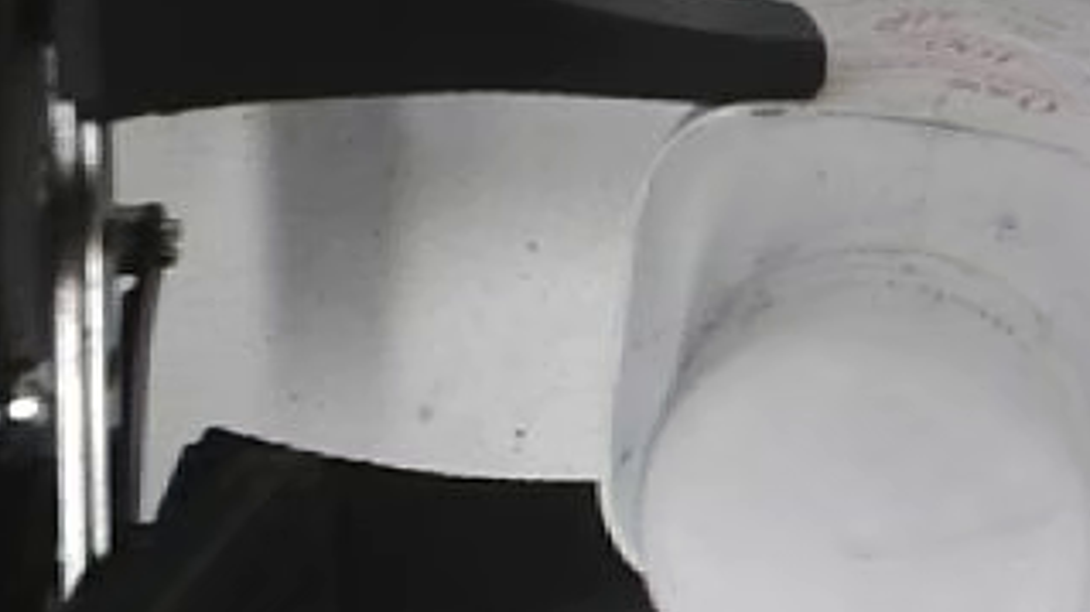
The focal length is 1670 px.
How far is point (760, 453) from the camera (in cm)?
13.4
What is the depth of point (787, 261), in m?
0.15
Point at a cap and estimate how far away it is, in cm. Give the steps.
Location: (862, 470)
Edge pixels: (671, 404), (1087, 589)
Apparent size = √((1087 − 671)² + (589 − 404)²) = 455 px
Physical size ≈ 3.6 cm
Distance = focal length × physical size / apparent size = 1670 × 3.6 / 455 = 13.2 cm
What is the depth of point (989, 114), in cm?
16.1
